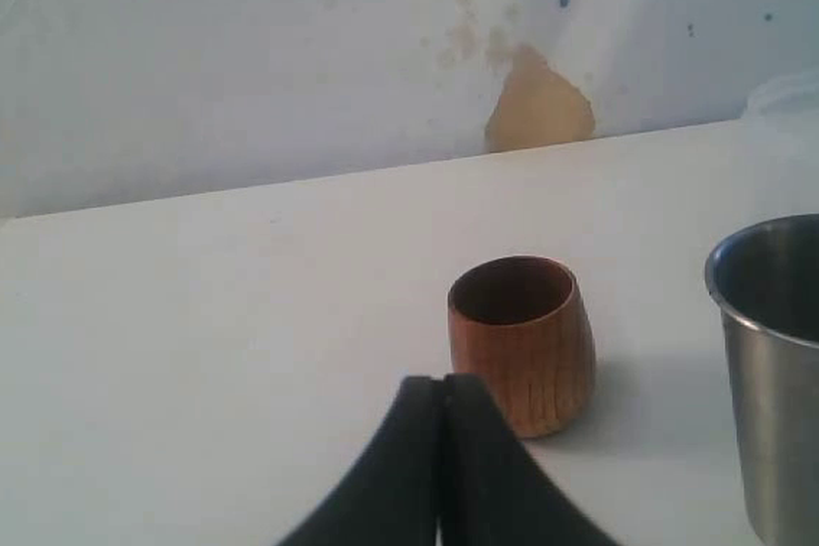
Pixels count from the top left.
How much jaw opening does the brown cup require? Roughly is fine. Reply in plain English. Answer: About 7 cm, judging by the image.
I want the one farther from the camera, the tumbler or the brown cup. Reply in plain English. Answer: Looks like the brown cup.
